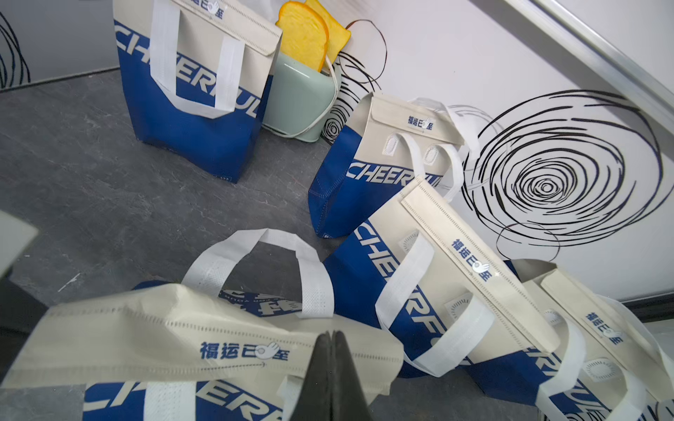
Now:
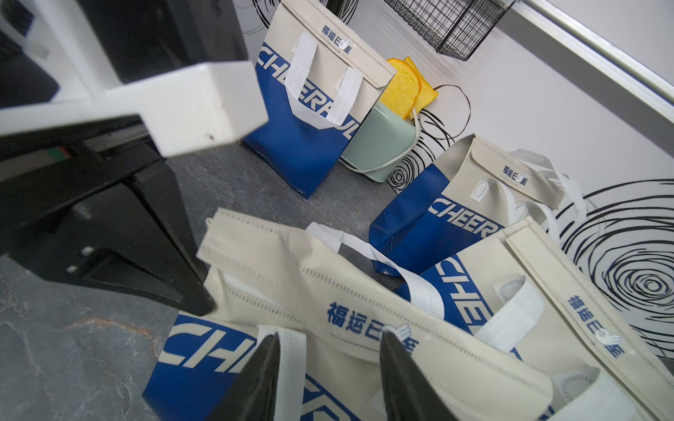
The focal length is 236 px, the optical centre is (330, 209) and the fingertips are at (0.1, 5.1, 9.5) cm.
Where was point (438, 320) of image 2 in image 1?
[299, 332]
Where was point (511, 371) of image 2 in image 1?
[367, 353]
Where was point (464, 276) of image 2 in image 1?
[376, 238]
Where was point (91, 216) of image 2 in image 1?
out of view
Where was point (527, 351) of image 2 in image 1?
[427, 288]
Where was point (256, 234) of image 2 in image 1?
[91, 323]
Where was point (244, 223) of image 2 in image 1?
[77, 315]
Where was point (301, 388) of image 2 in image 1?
[192, 412]
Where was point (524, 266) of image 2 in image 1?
[418, 222]
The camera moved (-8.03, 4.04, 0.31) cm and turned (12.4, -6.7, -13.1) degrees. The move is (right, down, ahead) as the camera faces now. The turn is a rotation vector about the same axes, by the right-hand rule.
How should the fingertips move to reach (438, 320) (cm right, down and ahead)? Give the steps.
Match in image 1: (299, 332)
Lens distortion: small
With the camera's turn undone = (299, 332) rotated by (-12.4, 6.7, 13.1) degrees = (287, 394)
Disparity in x = 287 - 438 = -151 px
Pixels from centre = 287 - 330 = -43 px
Depth = (focal length * move right - pixels from centre * move ahead) / disparity = (236 * (-8.03) - (-43) * 0.31) / (-151) = (-1895.08 - (-13.33)) / (-151) = -1881.75 / (-151) = 12.5 cm
Right of the camera: about 5.8 cm
Down from the camera: about 5.5 cm
From the fingertips = (right, down, depth) - fingertips = (5.8, 5.5, 12.5) - (0.1, 5.1, 9.5) = (5.7, 0.4, 3.0) cm
Would closing now pinch that exact spot? no
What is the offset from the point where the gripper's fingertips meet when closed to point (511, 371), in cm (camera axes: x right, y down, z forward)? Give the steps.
Match in image 1: (367, 353)
Lens distortion: small
With the camera's turn undone = (367, 353) rotated by (-12.4, 6.7, 13.1) degrees = (358, 449)
Disparity in x = 358 - 511 = -153 px
Pixels from centre = 358 - 330 = 28 px
Depth = (focal length * move right - pixels from centre * move ahead) / disparity = (236 * (-8.03) - 28 * 0.31) / (-153) = (-1895.08 - 8.68) / (-153) = -1903.76 / (-153) = 12.4 cm
Right of the camera: about 9.6 cm
Down from the camera: about 7.9 cm
From the fingertips = (right, down, depth) - fingertips = (9.6, 7.9, 12.4) - (0.1, 5.1, 9.5) = (9.5, 2.8, 2.9) cm
Would closing now pinch that exact spot? no
